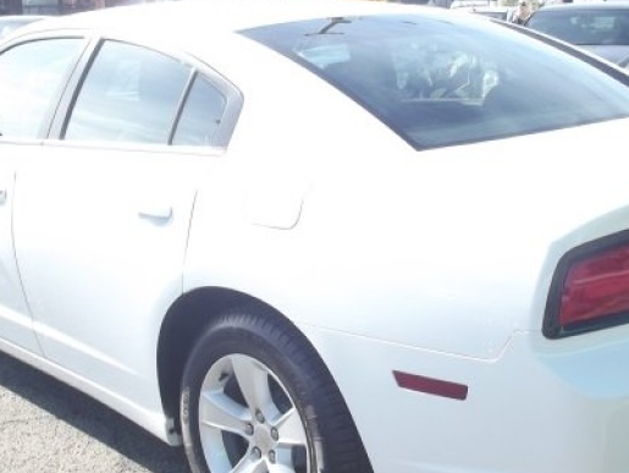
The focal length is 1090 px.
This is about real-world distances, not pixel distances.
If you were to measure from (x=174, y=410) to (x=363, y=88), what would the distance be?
47.8 inches

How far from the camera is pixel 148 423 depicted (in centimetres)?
362

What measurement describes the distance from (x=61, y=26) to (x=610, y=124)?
7.14ft

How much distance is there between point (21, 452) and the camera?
4124 mm

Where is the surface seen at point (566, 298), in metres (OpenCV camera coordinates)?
(0.57, 0.14, 2.46)

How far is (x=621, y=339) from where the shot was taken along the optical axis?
8.21 ft

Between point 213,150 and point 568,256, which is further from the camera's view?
point 213,150

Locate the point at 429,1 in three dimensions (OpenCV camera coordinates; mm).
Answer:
(3742, -7632, 35549)

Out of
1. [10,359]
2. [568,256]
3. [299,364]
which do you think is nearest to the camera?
[568,256]

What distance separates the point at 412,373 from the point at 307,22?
5.11ft

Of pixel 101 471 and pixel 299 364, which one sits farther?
pixel 101 471

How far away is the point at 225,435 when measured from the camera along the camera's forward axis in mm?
3348

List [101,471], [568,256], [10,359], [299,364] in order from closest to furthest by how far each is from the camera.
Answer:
[568,256], [299,364], [101,471], [10,359]

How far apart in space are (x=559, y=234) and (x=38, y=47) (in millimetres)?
2694

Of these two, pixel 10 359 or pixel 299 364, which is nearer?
pixel 299 364

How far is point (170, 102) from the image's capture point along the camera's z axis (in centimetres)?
361

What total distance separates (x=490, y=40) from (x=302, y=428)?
1.71 metres

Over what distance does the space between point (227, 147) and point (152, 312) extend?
1.90 feet

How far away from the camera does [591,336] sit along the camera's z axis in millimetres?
2482

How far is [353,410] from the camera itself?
2793mm

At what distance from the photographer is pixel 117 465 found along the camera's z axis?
4002 millimetres

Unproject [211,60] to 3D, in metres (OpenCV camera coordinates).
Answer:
(-0.33, -0.56, 3.49)

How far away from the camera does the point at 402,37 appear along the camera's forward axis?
3.76 m
